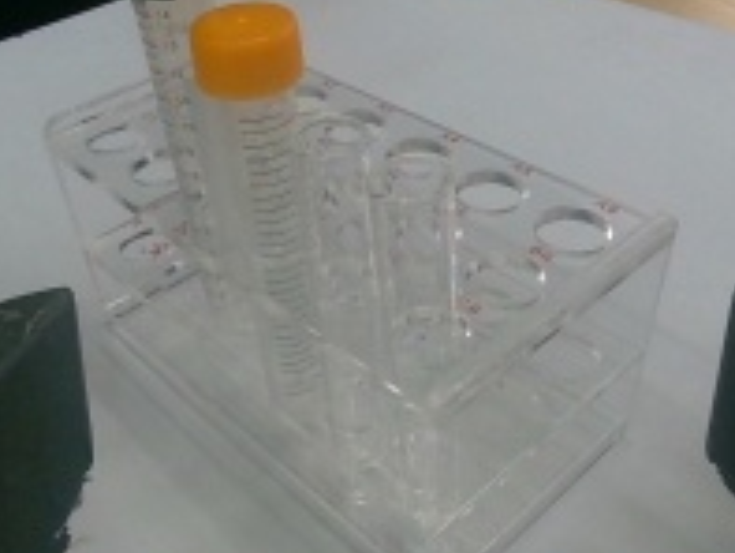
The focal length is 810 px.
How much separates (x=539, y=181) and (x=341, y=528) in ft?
0.33

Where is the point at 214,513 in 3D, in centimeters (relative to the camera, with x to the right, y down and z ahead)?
(-4.1, 6.4, 21.3)

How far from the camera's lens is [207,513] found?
0.21 metres

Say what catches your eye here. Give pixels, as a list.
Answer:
- clear rack (449, 453)

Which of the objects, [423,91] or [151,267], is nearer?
[151,267]

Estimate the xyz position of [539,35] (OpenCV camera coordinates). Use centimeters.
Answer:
(8.9, -12.4, 43.6)

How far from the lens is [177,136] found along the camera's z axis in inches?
7.08

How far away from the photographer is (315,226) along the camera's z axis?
191 millimetres

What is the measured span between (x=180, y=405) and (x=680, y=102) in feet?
0.86

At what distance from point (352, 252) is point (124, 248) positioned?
10.1 cm

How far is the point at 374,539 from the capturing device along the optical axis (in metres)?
0.20

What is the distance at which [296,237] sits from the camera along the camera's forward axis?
0.590 feet

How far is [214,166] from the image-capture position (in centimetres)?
17.3

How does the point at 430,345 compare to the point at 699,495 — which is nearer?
the point at 430,345

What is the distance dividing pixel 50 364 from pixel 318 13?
416 millimetres

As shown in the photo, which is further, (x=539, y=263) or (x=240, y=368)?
(x=240, y=368)

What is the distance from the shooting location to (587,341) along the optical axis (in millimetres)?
205

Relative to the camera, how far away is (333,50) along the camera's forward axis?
43.2cm
